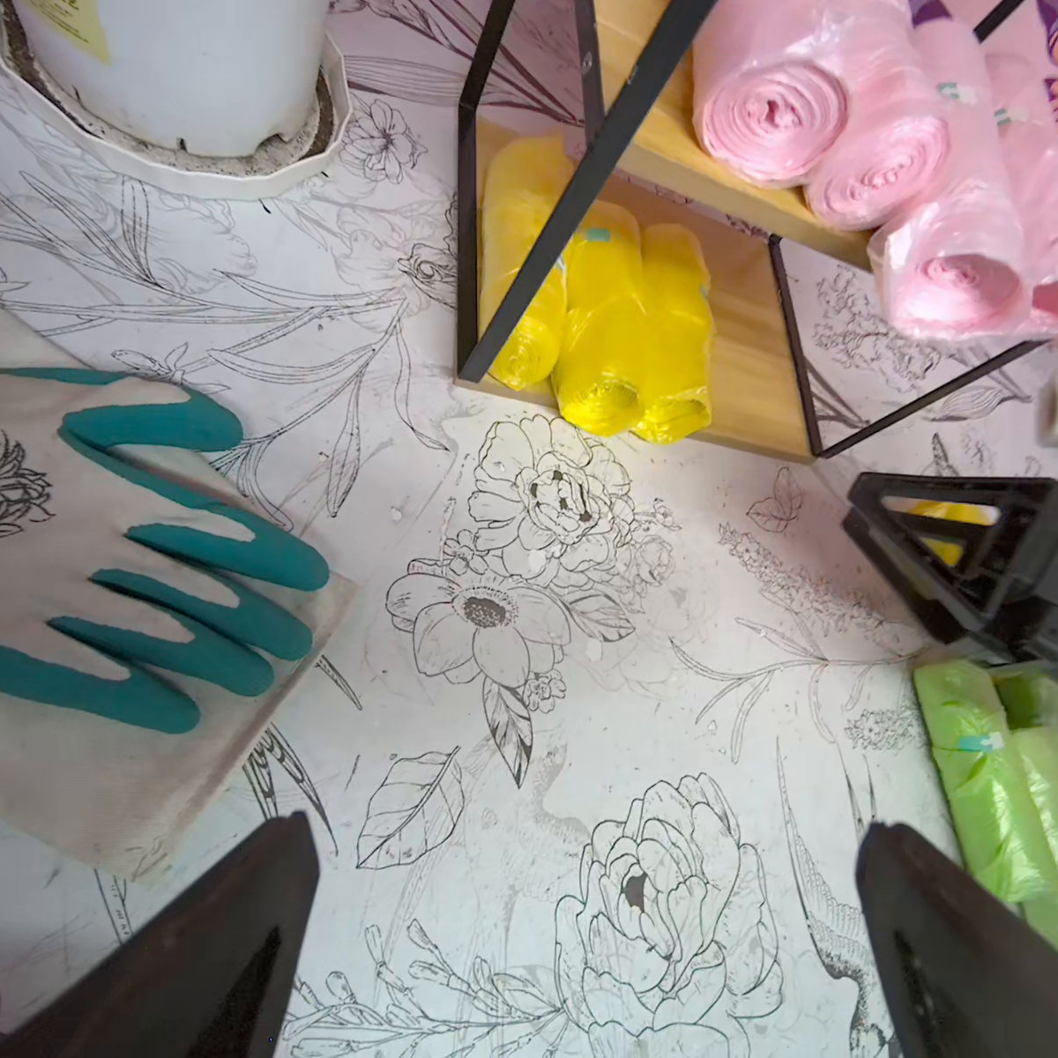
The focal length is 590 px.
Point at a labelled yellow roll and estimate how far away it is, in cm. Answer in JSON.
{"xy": [669, 361], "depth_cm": 35.6}
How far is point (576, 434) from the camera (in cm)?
37.8
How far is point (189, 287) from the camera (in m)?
0.29
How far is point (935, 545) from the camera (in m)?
0.31
